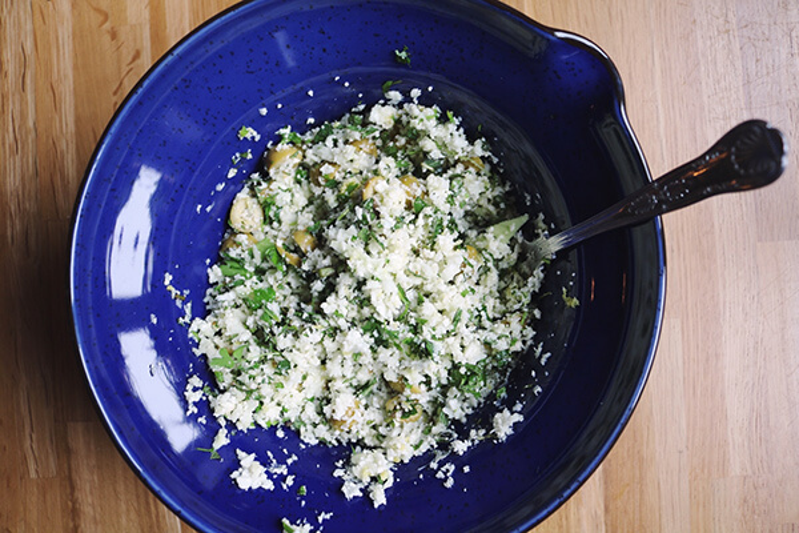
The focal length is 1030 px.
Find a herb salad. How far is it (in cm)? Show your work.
Pixel: (370, 291)
Edges: (346, 495), (414, 95)
Size in pixels = √((414 − 346)² + (495 − 95)²) = 406 px
Actual size ≈ 21.3 cm
Distance from the camera = focal length × actual size ÷ size in pixels = 1030 × 21.3 ÷ 406 = 54.0 cm
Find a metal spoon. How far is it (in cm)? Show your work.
Pixel: (687, 184)
Edges: (530, 253), (783, 139)
Size in pixels = √((783 − 530)² + (253 − 139)²) = 277 px
Actual size ≈ 11.8 cm
Distance from the camera = focal length × actual size ÷ size in pixels = 1030 × 11.8 ÷ 277 = 43.9 cm
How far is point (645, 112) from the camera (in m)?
0.591
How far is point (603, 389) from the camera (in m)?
0.515
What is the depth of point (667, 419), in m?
0.595
